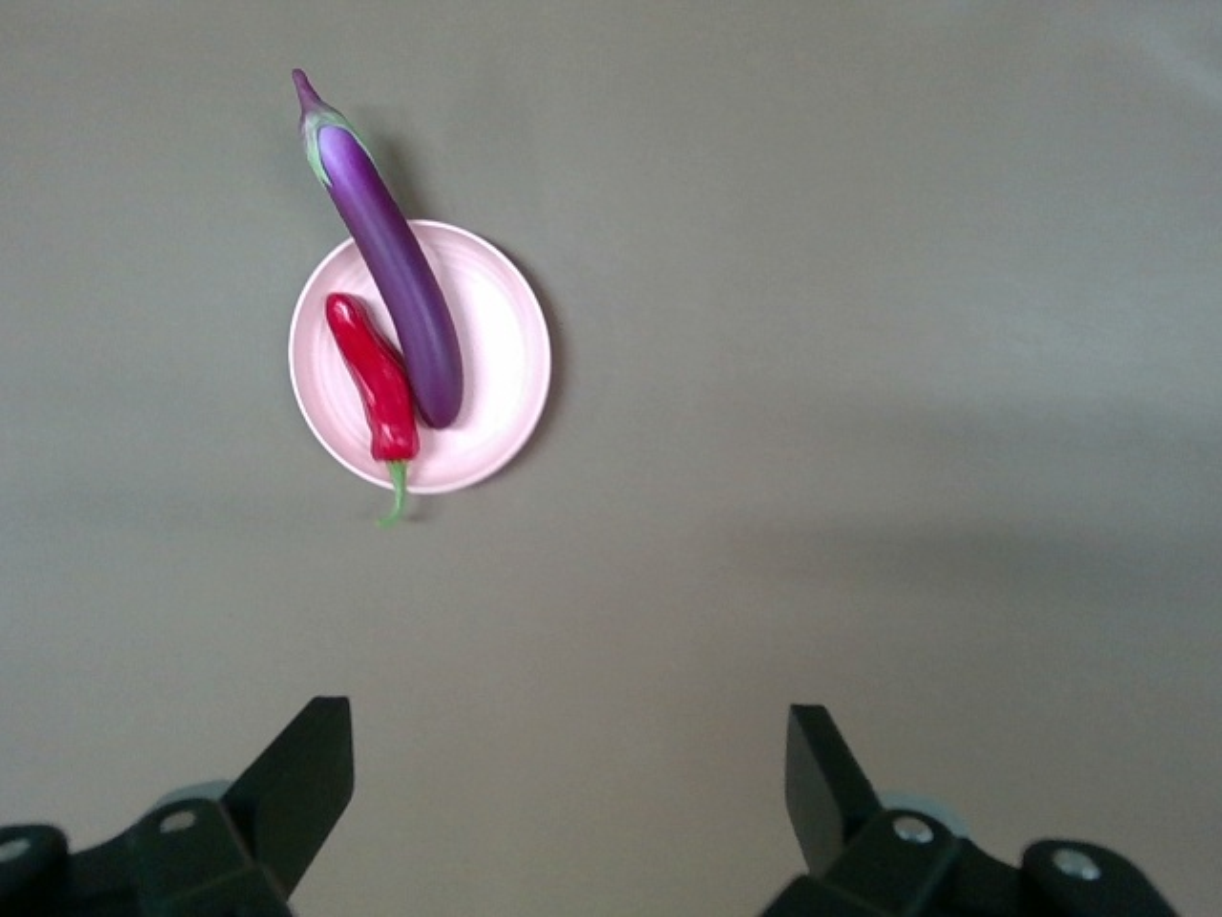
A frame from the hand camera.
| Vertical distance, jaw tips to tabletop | 0.41 m |
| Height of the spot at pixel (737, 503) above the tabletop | 0.00 m |
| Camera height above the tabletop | 0.56 m |
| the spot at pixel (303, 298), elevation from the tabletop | 0.03 m |
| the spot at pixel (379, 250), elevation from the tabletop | 0.06 m |
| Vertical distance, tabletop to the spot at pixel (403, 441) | 0.04 m |
